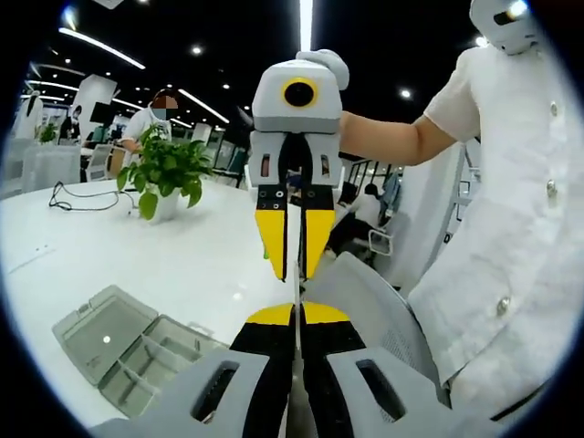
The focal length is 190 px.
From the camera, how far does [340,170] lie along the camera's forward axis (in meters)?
0.15

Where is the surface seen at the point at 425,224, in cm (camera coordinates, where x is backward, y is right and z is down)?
(-161.9, 130.3, 7.0)

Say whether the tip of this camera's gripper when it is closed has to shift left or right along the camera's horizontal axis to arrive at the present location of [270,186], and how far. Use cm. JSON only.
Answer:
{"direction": "left", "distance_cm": 2.3}

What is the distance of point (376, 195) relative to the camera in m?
2.53

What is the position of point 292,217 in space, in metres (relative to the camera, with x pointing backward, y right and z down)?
(-1.239, -0.024, -0.003)

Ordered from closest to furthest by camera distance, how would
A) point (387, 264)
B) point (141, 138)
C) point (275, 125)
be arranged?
point (275, 125), point (141, 138), point (387, 264)

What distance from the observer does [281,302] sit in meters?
0.38

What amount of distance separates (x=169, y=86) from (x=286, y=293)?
18.155ft

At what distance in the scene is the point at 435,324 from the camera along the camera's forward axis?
12.2 centimetres

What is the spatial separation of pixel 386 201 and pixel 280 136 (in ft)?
8.94

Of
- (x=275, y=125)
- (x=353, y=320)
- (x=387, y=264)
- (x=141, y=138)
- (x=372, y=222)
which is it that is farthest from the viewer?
(x=372, y=222)

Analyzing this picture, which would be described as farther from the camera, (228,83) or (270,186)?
(228,83)

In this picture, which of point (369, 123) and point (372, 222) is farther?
point (372, 222)

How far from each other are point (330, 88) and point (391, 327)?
10.45 inches

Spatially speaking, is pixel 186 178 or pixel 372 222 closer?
pixel 186 178

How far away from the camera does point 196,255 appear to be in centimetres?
44.1

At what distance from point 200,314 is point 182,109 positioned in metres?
5.99

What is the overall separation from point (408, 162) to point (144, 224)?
720 mm

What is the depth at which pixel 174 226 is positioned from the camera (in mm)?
550

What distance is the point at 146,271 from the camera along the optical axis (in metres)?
0.30

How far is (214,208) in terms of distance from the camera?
91.3cm

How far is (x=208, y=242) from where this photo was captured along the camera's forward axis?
0.54m

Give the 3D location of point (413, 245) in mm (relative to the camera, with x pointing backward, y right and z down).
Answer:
(-1723, 1227, 291)

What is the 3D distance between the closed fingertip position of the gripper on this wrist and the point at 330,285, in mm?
251

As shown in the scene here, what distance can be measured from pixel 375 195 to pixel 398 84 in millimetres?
1937

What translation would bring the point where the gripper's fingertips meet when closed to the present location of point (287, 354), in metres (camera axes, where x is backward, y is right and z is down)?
(0.055, -0.007, -0.006)

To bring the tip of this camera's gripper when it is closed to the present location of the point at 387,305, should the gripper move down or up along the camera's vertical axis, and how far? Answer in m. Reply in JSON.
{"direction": "down", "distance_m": 0.061}
